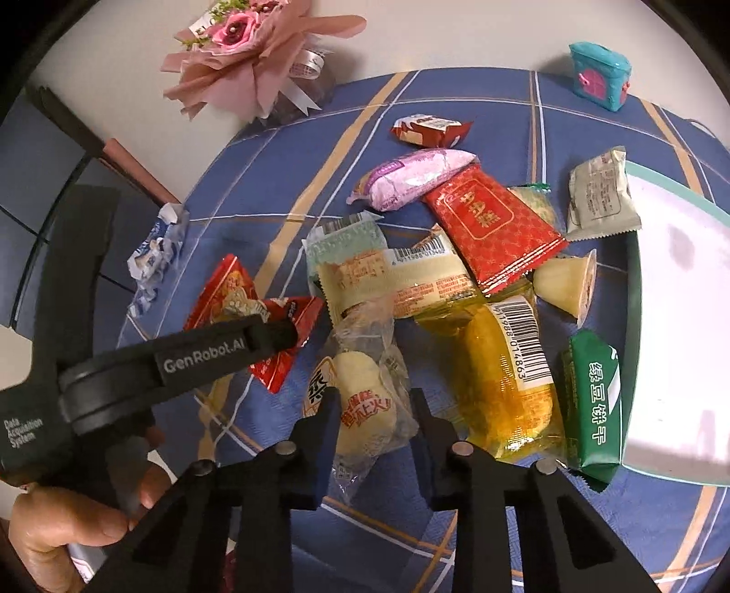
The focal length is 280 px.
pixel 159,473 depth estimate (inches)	3
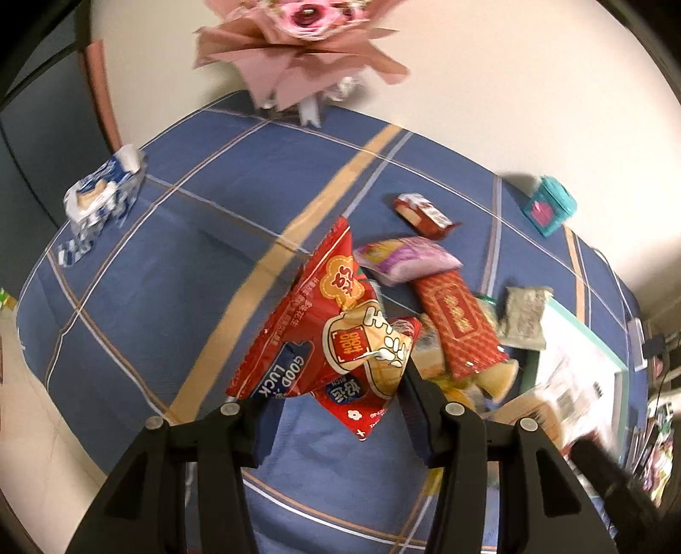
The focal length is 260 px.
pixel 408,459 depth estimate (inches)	8
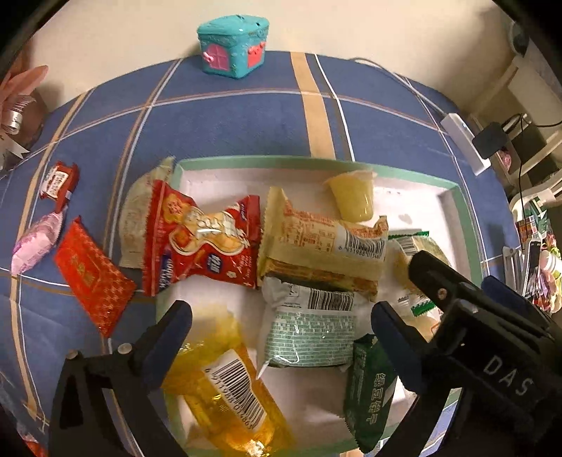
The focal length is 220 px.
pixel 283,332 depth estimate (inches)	5
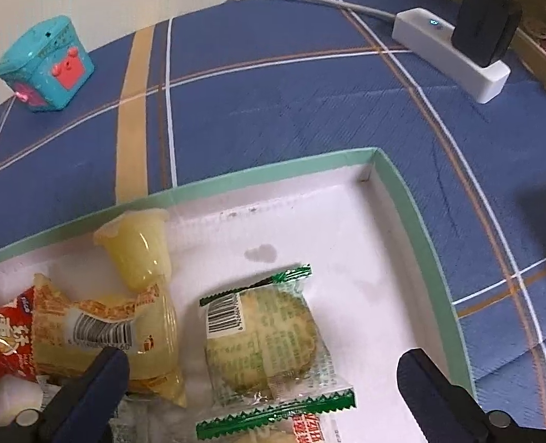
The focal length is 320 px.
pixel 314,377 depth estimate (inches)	5
